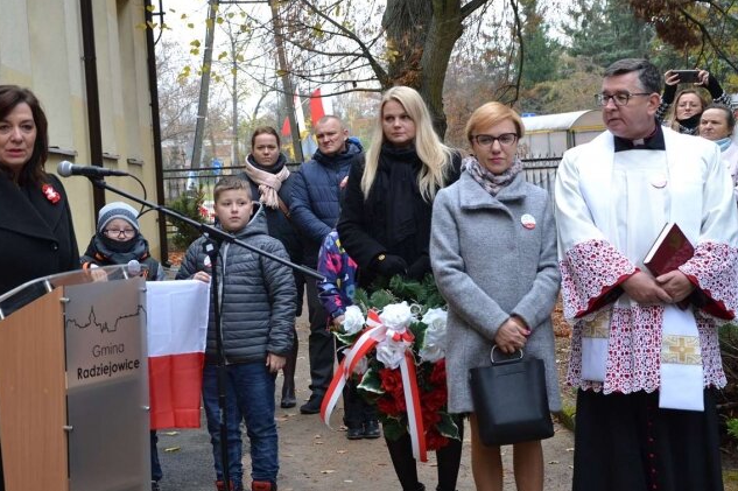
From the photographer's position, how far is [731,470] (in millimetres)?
5992

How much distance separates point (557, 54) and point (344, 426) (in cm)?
5240

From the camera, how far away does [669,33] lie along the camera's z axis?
48.1 feet

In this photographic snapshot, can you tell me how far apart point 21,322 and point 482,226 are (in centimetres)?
207

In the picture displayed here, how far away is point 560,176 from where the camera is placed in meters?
4.47

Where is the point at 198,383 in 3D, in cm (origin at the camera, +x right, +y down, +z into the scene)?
(-86, 70, 546)

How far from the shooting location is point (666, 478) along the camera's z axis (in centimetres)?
425

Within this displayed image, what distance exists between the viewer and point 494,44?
14.7 metres

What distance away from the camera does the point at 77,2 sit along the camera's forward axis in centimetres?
1189

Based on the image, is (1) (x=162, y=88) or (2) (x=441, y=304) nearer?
(2) (x=441, y=304)

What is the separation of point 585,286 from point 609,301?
0.12 metres

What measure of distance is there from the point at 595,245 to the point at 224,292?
7.14ft

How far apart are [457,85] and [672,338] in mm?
41808

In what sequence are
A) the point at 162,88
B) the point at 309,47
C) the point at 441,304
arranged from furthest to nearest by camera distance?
1. the point at 162,88
2. the point at 309,47
3. the point at 441,304

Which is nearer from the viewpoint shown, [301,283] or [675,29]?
[301,283]

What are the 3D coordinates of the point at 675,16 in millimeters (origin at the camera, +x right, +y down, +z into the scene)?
(4072, -3037, 14434)

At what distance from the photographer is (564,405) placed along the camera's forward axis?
7464 millimetres

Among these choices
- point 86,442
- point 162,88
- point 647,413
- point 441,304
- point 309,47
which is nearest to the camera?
point 86,442

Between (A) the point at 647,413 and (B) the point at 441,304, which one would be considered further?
(B) the point at 441,304

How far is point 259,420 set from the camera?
223 inches

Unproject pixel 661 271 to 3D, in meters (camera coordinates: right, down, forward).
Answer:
(1.10, 0.10, 4.10)

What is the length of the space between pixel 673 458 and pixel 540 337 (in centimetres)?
76

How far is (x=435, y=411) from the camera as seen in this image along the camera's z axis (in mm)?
5027
